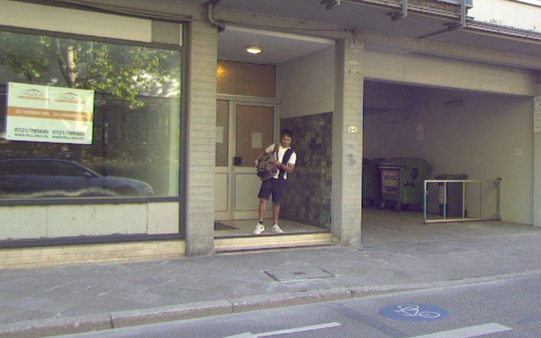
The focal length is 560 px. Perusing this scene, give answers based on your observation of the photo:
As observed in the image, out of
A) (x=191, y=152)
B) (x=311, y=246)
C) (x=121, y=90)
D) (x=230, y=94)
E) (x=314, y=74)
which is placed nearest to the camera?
(x=191, y=152)

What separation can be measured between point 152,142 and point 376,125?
9.64 metres

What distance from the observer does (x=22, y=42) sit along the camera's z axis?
8.47 m

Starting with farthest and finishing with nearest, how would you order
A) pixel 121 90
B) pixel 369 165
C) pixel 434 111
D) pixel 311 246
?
pixel 369 165 > pixel 434 111 > pixel 121 90 > pixel 311 246

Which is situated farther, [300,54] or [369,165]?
[369,165]

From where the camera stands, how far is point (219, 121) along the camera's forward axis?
11.1 m

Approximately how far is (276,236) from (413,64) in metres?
4.22

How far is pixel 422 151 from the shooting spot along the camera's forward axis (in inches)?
618

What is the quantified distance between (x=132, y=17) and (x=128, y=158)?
455 centimetres

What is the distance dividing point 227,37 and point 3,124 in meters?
3.75

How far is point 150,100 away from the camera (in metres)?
9.91

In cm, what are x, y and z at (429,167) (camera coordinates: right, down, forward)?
(445, -3, 1536)

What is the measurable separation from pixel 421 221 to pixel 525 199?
8.85 ft

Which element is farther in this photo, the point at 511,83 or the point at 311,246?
the point at 511,83

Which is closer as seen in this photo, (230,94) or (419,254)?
(419,254)

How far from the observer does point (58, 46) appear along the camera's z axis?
8.65 meters

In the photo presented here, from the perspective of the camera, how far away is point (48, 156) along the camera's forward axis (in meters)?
20.8

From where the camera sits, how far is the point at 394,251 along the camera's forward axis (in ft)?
28.8

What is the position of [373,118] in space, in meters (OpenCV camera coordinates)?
(3.35, -1.57, 17.98)

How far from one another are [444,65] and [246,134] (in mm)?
4179

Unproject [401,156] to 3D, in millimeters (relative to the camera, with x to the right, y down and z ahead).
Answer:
(3521, -300, 14770)

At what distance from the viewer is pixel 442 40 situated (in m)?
10.2

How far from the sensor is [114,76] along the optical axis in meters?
12.0
